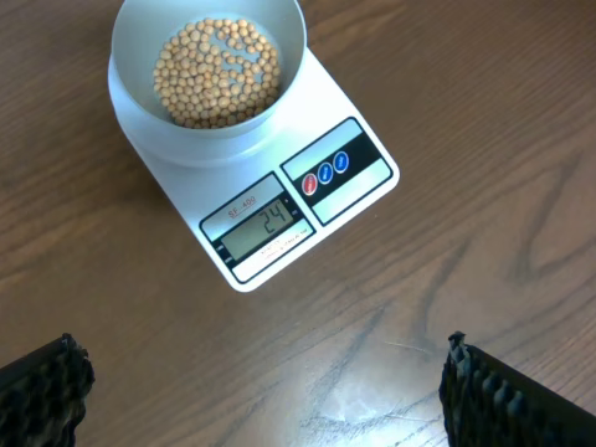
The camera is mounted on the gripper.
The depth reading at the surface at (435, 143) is 32.9 cm.
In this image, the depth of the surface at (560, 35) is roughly 34.9 cm.
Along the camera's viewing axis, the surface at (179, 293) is 29.9 cm out.
